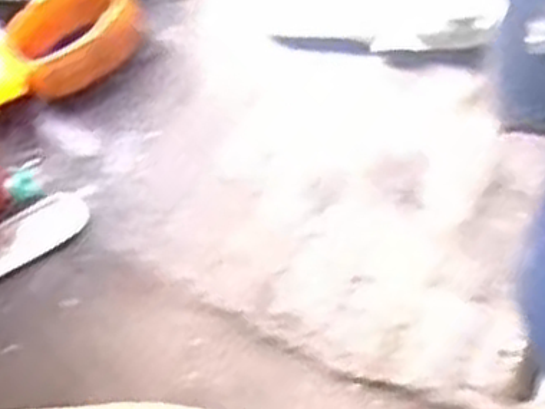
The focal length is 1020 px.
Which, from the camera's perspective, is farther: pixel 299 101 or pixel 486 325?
pixel 299 101

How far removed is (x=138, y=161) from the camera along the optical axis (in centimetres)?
158.3

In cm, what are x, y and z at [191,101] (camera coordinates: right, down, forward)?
(-12.9, -16.4, 162.6)

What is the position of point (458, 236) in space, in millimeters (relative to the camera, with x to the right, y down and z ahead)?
(271, 46, 1483)

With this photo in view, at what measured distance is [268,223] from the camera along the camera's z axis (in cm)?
154.1

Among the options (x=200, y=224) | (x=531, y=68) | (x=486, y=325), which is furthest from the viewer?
(x=200, y=224)

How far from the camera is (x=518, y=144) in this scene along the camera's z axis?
159.2 centimetres

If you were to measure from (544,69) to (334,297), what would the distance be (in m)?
0.622

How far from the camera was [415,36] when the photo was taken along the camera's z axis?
1.615 m

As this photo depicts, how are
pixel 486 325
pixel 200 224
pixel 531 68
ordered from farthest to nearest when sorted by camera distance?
pixel 200 224
pixel 486 325
pixel 531 68

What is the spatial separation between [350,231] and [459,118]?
0.826ft

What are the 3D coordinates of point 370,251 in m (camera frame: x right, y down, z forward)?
(0.145, 0.070, 1.494)

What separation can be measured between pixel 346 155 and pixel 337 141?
0.092 feet

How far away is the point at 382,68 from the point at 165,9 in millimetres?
372

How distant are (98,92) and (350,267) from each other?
48.6cm

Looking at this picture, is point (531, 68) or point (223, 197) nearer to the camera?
point (531, 68)

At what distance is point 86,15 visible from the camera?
1594mm

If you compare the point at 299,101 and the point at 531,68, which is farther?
the point at 299,101

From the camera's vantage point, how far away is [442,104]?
1589 mm

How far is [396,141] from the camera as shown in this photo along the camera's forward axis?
157.1 centimetres

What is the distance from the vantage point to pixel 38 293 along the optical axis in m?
1.500

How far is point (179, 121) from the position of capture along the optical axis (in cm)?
161.6

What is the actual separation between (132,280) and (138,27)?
1.352 ft
